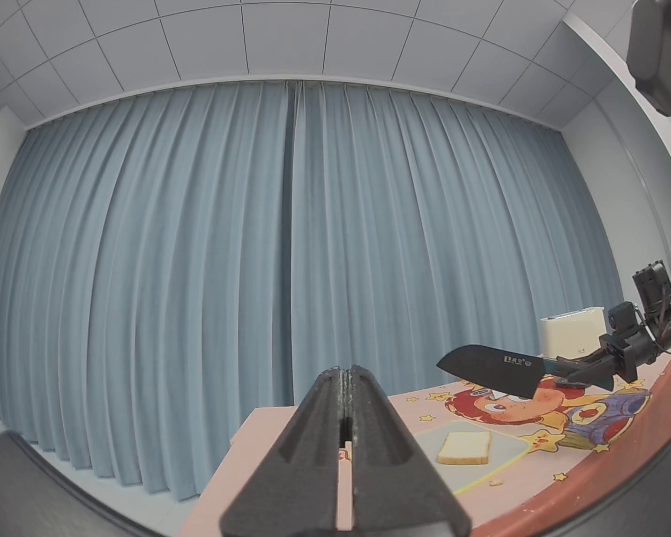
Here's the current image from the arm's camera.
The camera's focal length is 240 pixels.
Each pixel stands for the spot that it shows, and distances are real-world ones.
Can you estimate how far the point at [426, 443] is from the point at [426, 268]?
Answer:
111cm
depth from camera for the point at [426, 443]
Answer:
37cm
Please give distance of the point at [186, 88] from the point at [343, 78].
Answer:
134cm
Relative to the camera, is the point at [426, 268] farther off than the point at [248, 392]?
Answer:
yes
